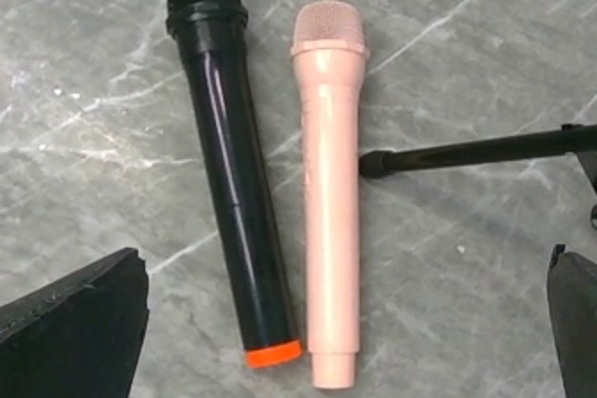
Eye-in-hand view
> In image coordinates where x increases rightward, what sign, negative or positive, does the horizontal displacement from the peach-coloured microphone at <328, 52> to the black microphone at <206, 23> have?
negative
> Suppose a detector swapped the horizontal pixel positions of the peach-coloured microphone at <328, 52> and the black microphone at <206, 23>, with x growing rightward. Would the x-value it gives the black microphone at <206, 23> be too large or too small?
too large
